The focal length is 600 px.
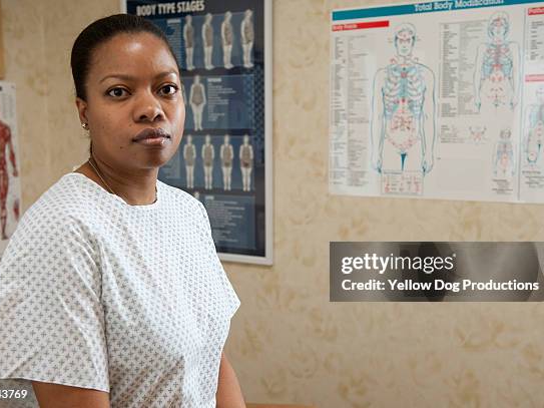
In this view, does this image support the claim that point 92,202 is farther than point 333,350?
No

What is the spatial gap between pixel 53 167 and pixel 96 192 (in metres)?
2.12

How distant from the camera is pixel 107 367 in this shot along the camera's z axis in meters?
1.01

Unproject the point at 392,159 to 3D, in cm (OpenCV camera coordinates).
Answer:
(46, -17, 231)

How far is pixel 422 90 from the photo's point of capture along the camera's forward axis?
2.24 metres

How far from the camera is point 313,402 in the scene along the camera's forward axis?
2.53 meters

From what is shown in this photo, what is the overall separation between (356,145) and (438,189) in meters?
0.36

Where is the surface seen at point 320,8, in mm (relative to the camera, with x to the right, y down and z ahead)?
(190, -770, 2363)

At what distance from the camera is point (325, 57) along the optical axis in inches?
93.6

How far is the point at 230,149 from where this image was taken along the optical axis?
2604mm

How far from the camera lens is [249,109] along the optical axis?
2.54 metres

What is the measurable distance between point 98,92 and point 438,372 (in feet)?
5.79

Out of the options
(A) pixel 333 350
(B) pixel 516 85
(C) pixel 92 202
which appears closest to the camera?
(C) pixel 92 202

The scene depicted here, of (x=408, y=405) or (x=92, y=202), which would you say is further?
(x=408, y=405)

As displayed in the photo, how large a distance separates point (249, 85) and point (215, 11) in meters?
0.36

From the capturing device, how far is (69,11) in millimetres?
2908

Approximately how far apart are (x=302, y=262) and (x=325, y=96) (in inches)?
27.0

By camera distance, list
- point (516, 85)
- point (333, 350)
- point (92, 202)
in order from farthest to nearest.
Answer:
point (333, 350) > point (516, 85) > point (92, 202)

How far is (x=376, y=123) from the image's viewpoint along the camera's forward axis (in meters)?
2.32

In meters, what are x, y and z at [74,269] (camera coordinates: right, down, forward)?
(-0.32, 0.10, 0.97)

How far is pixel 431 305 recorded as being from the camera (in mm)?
2288

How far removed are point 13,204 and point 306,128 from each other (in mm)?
1489

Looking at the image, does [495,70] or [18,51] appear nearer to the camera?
[495,70]
